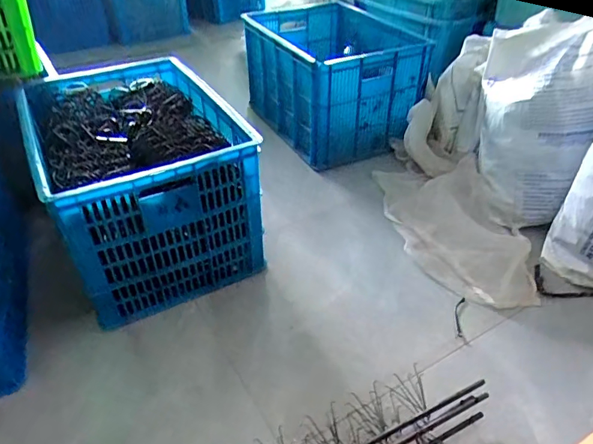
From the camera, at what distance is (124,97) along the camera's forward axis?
1.38m

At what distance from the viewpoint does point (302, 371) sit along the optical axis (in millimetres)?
1060

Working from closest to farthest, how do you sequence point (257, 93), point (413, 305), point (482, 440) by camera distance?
point (482, 440) → point (413, 305) → point (257, 93)

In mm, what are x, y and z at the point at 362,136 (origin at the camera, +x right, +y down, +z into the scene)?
(344, -444, 2417)

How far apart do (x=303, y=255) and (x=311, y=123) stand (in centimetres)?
102.4

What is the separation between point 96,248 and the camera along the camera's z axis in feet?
3.21

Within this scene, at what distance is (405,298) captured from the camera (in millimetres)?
1193

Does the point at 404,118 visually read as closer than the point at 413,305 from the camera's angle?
No

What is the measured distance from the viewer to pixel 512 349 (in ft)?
3.52

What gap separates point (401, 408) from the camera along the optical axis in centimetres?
88.7

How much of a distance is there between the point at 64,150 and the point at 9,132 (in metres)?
0.51

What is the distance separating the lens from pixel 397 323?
1.11 meters

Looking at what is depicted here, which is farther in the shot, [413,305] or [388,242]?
[388,242]

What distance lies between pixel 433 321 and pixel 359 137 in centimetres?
136.2

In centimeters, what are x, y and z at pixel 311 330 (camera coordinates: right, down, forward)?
(3.5, 25.7, 110.6)

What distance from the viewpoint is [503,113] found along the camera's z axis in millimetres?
1495

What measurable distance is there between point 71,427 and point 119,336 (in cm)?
20.4

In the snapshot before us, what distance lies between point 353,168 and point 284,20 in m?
1.11

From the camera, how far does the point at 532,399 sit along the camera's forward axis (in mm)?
942

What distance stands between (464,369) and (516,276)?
36.7 centimetres

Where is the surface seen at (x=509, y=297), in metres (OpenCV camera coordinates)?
(0.546, 0.193, 1.195)

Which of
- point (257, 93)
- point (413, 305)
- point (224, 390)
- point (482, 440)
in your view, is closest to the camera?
point (482, 440)
